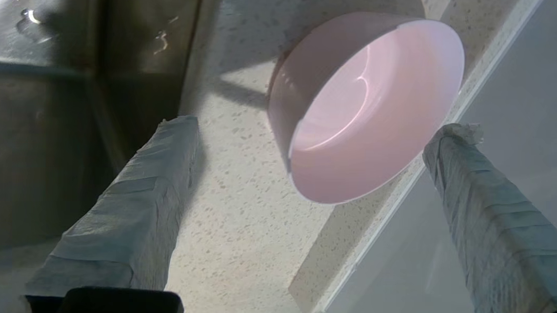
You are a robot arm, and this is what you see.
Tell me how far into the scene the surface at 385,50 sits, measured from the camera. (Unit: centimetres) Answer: ~21.1 centimetres.
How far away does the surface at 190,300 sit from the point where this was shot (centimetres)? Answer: ~30.3 centimetres.
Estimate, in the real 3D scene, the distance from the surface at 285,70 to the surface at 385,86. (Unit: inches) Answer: ~3.1 inches.
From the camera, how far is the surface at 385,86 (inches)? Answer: ~9.0 inches.
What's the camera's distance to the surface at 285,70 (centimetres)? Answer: ~18.9 centimetres.
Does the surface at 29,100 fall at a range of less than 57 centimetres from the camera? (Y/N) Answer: Y.
